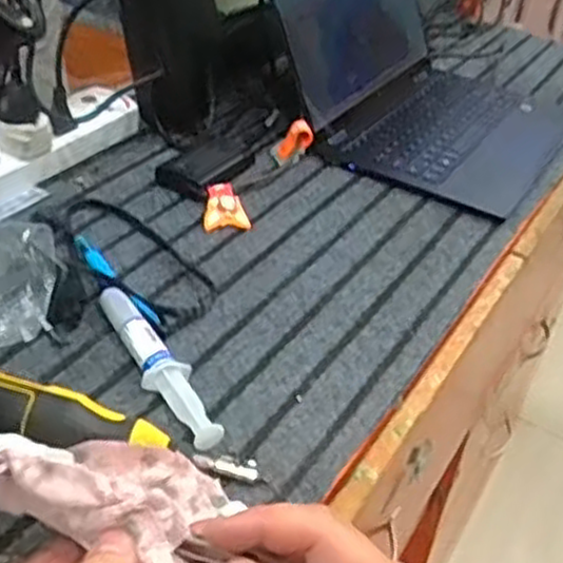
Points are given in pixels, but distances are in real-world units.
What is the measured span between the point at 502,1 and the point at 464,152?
1.00 metres

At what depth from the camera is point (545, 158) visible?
875 millimetres

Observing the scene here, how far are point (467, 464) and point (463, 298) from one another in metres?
0.65

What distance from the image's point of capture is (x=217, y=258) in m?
0.66

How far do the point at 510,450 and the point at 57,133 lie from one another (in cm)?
114.7

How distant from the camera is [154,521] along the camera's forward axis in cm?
35.7

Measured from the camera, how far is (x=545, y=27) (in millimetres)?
1716

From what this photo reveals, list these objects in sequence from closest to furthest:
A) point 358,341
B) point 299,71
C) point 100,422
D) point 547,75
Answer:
point 100,422
point 358,341
point 299,71
point 547,75

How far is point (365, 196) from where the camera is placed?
0.77 metres

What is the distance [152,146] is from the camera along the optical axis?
2.669 ft

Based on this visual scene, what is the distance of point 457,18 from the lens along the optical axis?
120.3 centimetres

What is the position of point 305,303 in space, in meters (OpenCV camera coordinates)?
(0.019, 0.017, 0.631)

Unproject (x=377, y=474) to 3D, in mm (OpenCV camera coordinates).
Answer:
(60, 120, 498)

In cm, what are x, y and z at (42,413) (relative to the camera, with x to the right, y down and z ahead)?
(-14.0, 7.8, 47.5)

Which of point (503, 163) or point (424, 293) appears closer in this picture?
point (424, 293)

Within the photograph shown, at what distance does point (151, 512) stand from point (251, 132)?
549 mm

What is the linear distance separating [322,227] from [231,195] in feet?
0.28

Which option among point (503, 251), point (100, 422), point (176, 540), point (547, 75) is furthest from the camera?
point (547, 75)

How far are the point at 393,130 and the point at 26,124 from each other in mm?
380

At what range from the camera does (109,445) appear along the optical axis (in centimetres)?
46.9

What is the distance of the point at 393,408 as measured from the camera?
54.6cm

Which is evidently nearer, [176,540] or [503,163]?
[176,540]
